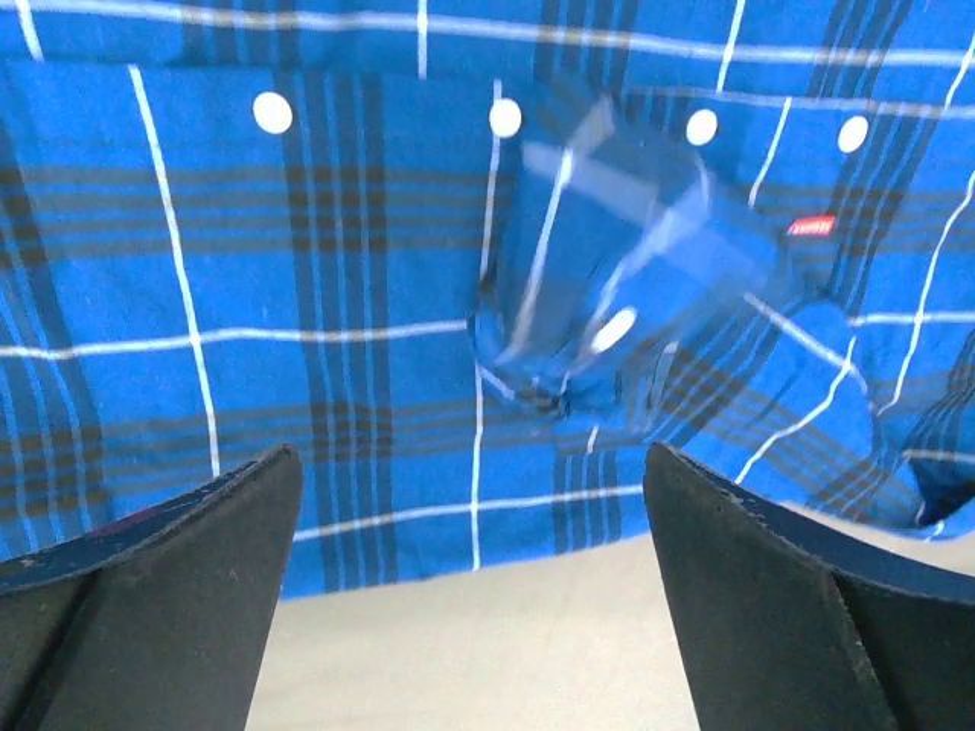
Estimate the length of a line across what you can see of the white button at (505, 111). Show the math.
Real size ≈ 1.4 cm
Edge pixels: (505, 98), (505, 137)
Size in pixels = 137 − 98 = 39 px
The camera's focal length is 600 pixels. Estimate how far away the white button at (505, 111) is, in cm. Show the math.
Distance = focal length × real size / size in pixels = 600 × 1.4 / 39 = 21.5 cm
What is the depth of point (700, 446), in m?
0.330
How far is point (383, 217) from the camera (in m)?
0.241
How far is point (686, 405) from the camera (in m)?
0.317
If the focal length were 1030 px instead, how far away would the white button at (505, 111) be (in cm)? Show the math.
Distance = focal length × real size / size in pixels = 1030 × 1.4 / 39 = 37.0 cm
